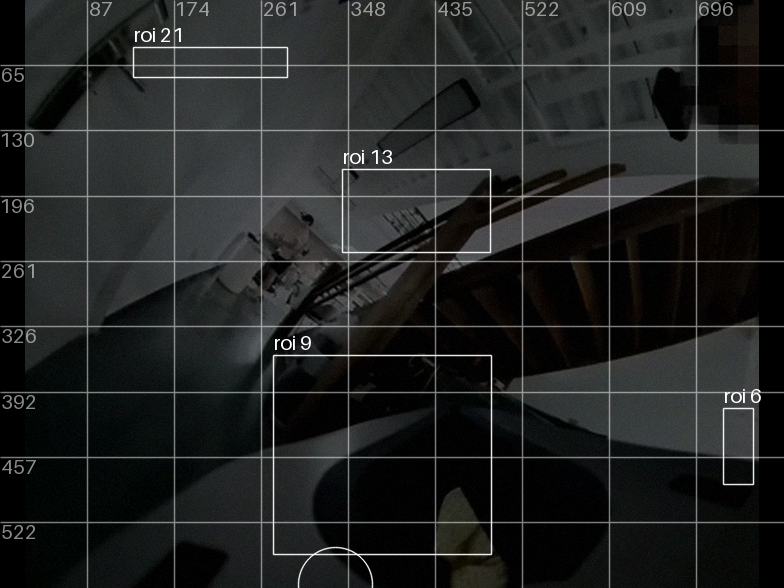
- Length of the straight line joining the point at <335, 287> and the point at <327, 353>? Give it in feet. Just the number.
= 4.0
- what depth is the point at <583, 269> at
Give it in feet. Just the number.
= 3.2
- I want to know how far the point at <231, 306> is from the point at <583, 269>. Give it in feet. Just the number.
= 11.7
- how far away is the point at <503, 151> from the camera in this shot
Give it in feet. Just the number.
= 5.2
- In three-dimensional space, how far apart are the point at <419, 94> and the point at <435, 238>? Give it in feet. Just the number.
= 4.3
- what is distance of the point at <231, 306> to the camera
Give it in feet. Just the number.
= 9.6
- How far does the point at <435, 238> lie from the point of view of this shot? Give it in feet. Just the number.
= 4.9
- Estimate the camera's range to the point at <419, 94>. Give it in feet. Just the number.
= 5.4
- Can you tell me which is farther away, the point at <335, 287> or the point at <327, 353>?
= point at <335, 287>
